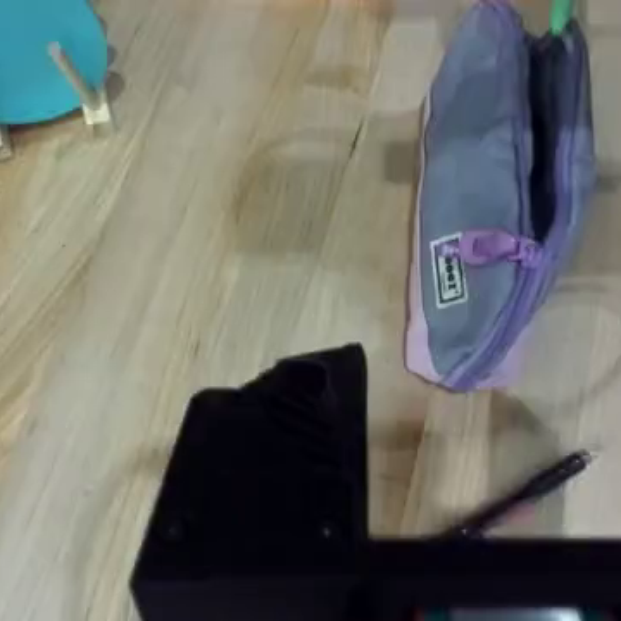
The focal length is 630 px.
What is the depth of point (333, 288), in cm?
39.6
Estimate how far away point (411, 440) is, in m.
0.374
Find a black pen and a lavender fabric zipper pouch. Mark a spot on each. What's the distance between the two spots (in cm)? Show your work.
Black pen: pixel (544, 483), depth ≈ 36.6 cm
Lavender fabric zipper pouch: pixel (509, 144), depth ≈ 33.4 cm
Difference in the image plane ≈ 19.1 cm
Depth difference = 36.6 - 33.4 = 3.2 cm
Total distance = sqrt(difference in the image plane^2 + depth difference^2) = sqrt(19.1^2 + 3.2^2) = 19.4 cm
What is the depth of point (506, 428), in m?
0.380
